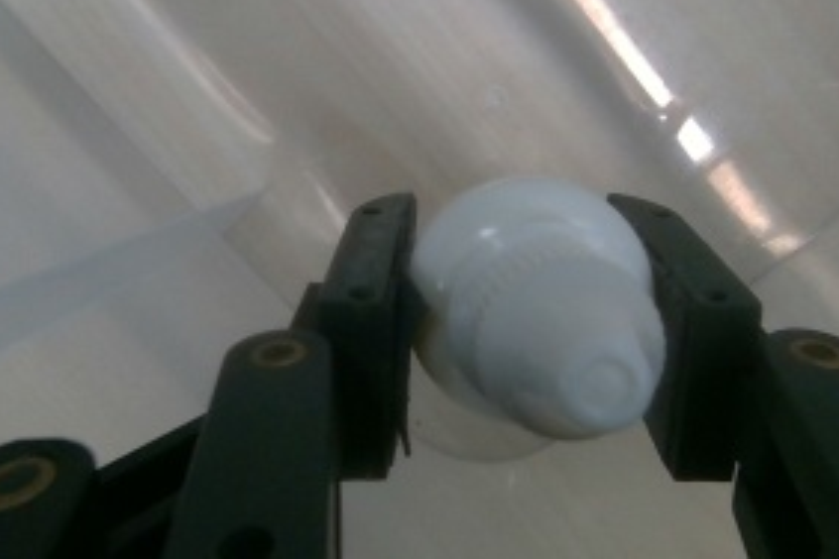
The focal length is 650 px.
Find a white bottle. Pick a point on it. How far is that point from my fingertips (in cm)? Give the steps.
Where the fingertips would meet: pixel (498, 251), depth ~ 11.2 cm
White bottle: pixel (542, 337), depth ~ 6.6 cm
Ahead = object depth - fingertip depth = 6.6 - 11.2 = -4.6 cm
Right of the fingertips ~ 0.1 cm
Down from the fingertips ~ 0.5 cm
Distance = sqrt(ahead**2 + right**2 + down**2) = sqrt((-4.6)**2 + 0.1**2 + 0.5**2) = 4.6 cm
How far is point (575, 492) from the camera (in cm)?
17.0
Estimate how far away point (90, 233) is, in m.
0.155
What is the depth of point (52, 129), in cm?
15.0
